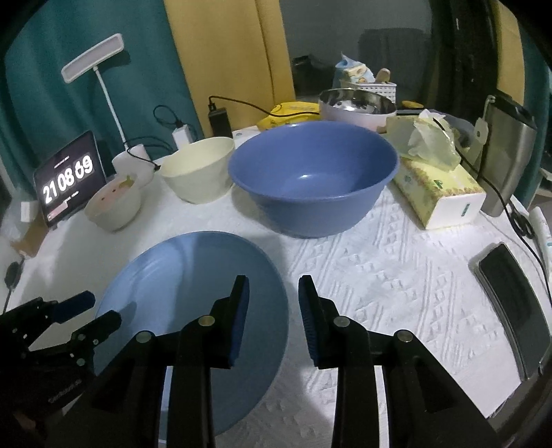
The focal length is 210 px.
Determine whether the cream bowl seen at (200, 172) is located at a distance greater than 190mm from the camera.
Yes.
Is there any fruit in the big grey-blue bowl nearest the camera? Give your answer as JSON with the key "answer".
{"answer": "no"}
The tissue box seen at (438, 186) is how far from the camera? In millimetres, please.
168mm.
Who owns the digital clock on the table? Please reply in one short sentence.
The photo can't tell me who owns the clock.
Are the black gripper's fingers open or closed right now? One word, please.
Open
